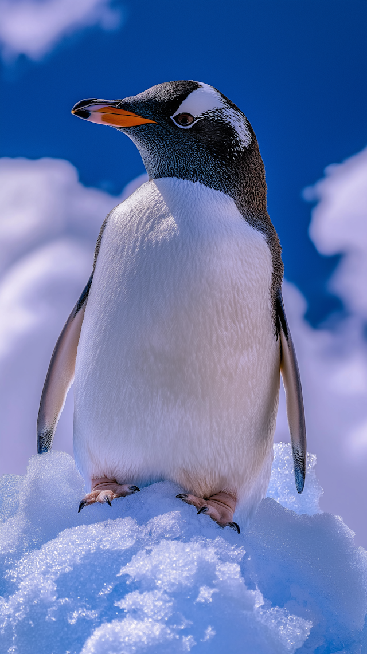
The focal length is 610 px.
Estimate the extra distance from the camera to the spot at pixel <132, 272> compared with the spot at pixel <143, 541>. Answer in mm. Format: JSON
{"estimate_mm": 148}
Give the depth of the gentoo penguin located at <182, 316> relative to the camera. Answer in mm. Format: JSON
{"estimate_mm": 895}
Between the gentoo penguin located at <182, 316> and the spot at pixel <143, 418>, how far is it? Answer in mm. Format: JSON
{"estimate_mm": 164}
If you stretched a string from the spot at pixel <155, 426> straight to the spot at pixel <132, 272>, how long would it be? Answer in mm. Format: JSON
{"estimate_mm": 239}
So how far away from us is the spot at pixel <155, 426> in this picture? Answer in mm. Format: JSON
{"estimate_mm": 902}
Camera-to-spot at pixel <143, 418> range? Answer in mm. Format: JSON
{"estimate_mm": 904}
